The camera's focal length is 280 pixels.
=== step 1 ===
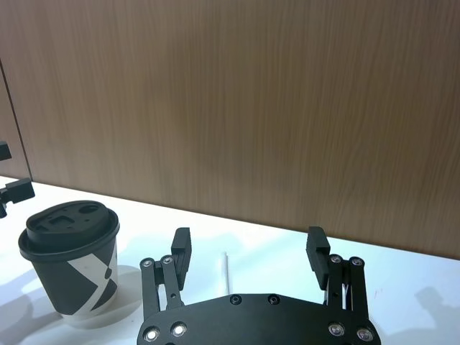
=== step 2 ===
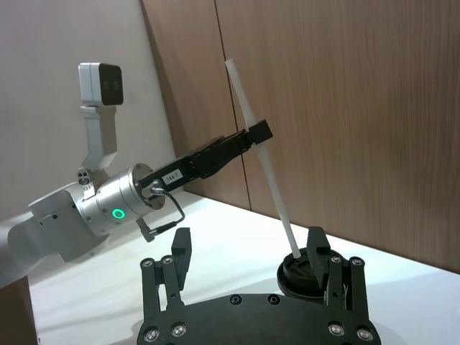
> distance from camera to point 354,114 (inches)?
approximately 18.2 inches
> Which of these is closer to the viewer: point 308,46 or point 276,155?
point 308,46
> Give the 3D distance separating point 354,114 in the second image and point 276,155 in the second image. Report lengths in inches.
approximately 8.2 inches
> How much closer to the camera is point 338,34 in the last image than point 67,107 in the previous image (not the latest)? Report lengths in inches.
2.9 inches
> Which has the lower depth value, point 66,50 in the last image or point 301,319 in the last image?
point 301,319 in the last image
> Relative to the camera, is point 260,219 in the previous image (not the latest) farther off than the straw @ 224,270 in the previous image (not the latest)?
yes
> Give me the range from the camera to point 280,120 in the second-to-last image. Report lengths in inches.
approximately 15.6 inches
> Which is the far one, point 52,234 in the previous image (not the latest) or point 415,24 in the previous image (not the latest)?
point 415,24 in the previous image (not the latest)
